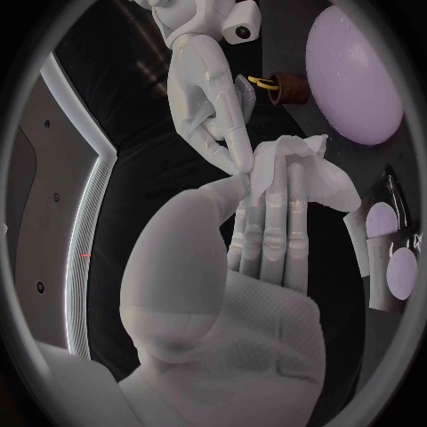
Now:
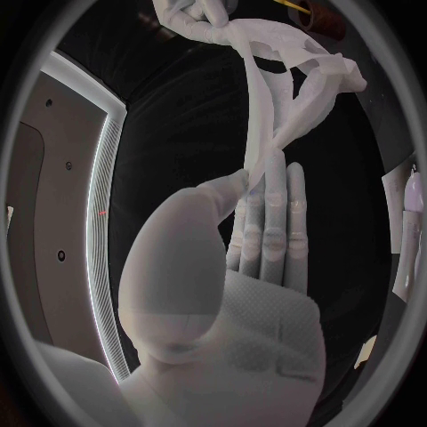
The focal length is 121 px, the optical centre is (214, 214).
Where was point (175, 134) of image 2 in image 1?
[161, 191]
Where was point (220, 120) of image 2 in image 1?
[201, 181]
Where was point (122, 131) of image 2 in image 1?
[110, 176]
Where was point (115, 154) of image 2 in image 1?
[101, 197]
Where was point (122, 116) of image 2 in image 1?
[112, 160]
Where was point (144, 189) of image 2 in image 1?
[128, 239]
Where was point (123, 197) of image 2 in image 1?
[106, 243]
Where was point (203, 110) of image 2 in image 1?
[187, 171]
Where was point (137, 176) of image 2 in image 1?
[122, 225]
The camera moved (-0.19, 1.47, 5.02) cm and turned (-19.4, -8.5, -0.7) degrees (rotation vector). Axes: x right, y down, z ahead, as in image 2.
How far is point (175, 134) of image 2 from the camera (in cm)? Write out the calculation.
Match in image 1: (161, 191)
Lens distortion: too large to triangulate
Depth ≈ 68.4 cm
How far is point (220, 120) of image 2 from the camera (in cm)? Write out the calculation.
Match in image 1: (201, 181)
Lens distortion: too large to triangulate
Depth ≈ 56.5 cm
